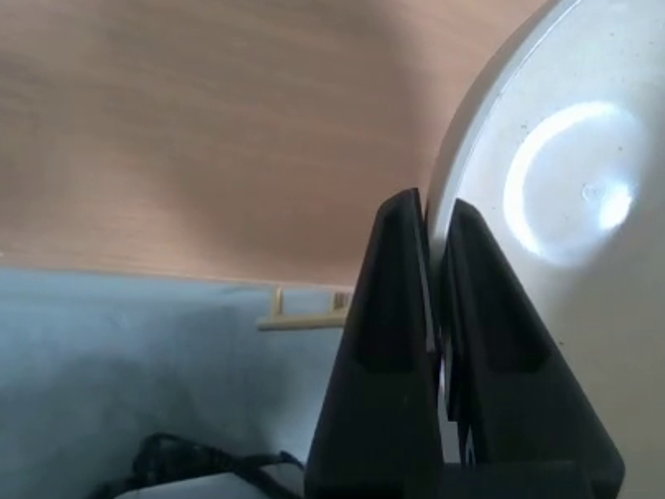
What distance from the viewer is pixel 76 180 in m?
0.154

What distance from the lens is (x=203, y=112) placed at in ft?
0.578

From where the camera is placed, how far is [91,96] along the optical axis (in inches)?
6.28

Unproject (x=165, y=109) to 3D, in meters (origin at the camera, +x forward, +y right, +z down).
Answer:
(0.170, -0.051, -0.043)

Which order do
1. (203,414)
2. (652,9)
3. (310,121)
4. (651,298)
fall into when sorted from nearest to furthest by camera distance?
(652,9) < (651,298) < (310,121) < (203,414)

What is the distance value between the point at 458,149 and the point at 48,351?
892 millimetres

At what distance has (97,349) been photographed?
88.0 cm

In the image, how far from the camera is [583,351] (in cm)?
15.3

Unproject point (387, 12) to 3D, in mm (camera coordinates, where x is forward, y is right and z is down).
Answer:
(227, 24, -102)

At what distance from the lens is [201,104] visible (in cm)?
17.7

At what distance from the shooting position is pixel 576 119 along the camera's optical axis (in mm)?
138

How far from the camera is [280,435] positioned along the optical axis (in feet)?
3.299

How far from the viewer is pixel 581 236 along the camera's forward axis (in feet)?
0.504

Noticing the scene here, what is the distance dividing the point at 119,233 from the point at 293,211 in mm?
55

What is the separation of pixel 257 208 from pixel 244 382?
84.9cm

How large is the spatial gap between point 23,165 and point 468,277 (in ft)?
0.401

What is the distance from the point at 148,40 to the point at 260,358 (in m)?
0.869

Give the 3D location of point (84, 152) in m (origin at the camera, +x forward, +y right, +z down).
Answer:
(0.156, -0.069, -0.027)

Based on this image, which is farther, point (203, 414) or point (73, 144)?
point (203, 414)

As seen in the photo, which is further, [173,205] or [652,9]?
[173,205]

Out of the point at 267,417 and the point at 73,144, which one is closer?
the point at 73,144

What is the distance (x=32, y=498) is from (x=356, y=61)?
2.850 feet

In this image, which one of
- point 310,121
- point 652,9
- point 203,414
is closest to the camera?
point 652,9
